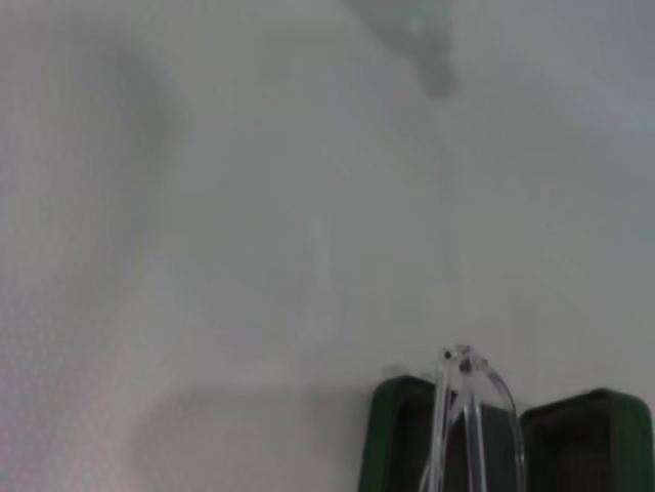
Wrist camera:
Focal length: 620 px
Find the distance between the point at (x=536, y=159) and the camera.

33.9 cm

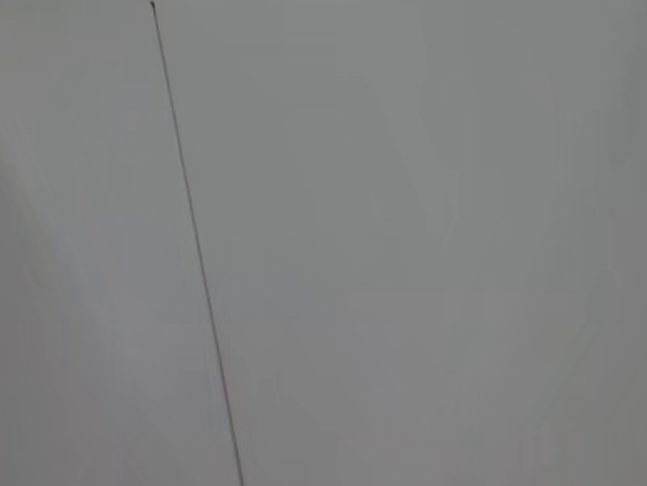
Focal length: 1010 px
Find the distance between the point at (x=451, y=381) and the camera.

57.9 cm

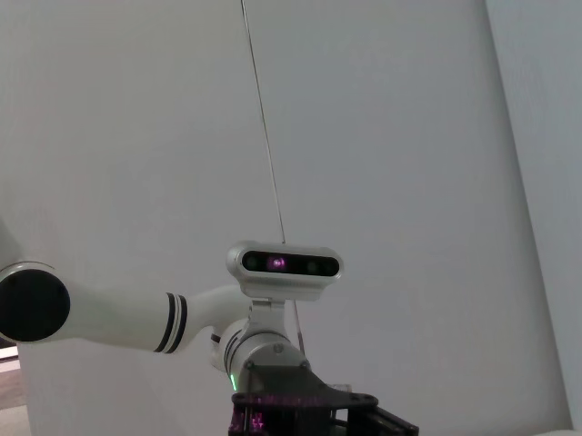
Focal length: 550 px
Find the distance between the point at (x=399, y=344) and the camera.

83.0 cm

